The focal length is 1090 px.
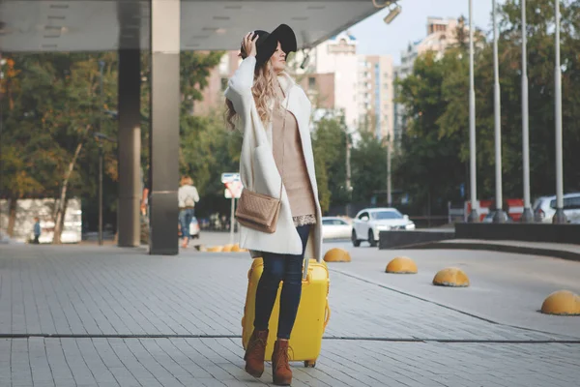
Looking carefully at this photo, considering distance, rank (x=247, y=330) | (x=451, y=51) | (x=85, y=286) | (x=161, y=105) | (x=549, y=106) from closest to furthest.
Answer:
(x=247, y=330) < (x=85, y=286) < (x=161, y=105) < (x=549, y=106) < (x=451, y=51)

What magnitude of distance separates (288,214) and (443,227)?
5041 cm

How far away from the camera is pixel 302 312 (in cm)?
647

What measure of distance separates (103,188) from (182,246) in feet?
80.4

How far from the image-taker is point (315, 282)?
6.51 metres

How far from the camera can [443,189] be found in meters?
66.5

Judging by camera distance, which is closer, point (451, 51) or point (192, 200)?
point (192, 200)

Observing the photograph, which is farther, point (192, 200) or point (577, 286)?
point (192, 200)

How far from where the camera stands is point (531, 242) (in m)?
25.7

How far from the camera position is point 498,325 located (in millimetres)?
9594

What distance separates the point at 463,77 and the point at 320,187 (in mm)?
18874

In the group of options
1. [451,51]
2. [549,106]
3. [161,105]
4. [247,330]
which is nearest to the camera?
[247,330]

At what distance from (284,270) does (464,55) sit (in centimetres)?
5894

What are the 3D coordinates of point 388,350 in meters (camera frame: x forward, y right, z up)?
(7.73, 0.70, -1.11)

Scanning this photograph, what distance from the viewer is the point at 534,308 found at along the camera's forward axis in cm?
1180

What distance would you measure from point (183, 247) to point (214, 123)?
47505 millimetres

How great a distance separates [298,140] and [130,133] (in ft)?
68.3

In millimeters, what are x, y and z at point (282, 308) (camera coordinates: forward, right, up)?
(6199, -41, -651)

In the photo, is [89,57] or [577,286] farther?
[89,57]

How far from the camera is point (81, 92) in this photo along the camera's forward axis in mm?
44500

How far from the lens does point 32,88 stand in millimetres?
44031

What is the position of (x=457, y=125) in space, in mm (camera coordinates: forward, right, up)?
(45938, 7066, 2871)

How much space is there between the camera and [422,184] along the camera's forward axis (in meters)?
67.1
